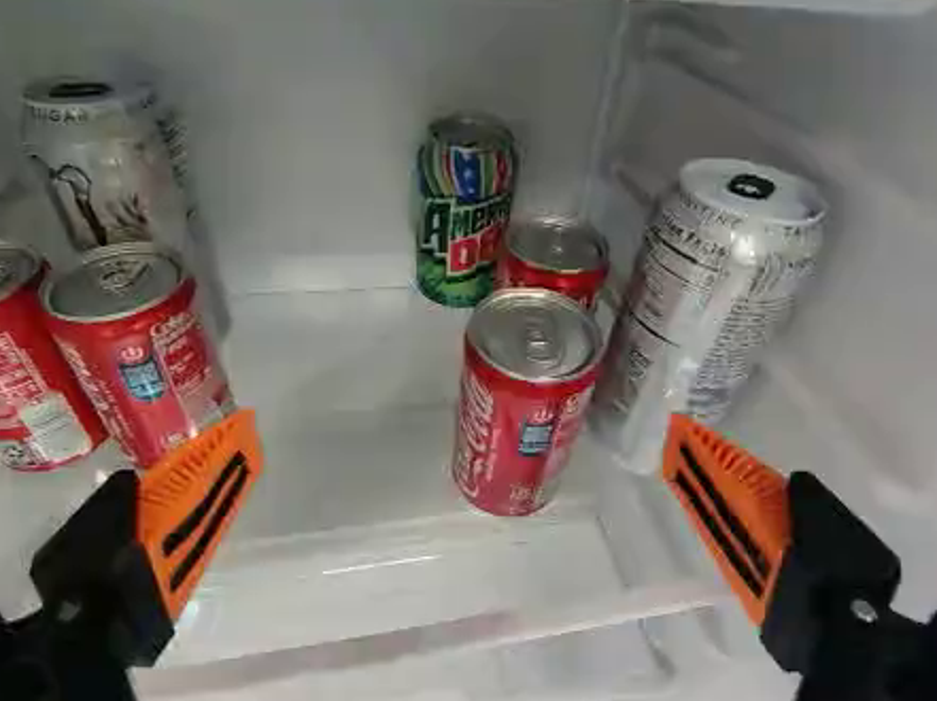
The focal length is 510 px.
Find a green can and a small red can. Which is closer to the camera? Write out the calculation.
Green can: pixel (468, 156), depth ≈ 30.4 cm
Small red can: pixel (128, 332), depth ≈ 20.0 cm
Depths: 20.0 < 30.4
Closer: small red can
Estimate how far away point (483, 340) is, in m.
0.199
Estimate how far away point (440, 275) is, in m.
0.356
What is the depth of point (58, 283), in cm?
20.6
